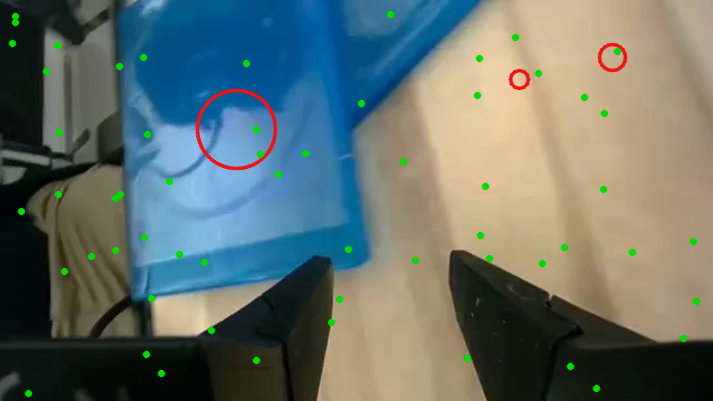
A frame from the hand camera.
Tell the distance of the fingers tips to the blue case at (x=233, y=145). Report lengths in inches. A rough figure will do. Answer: 4
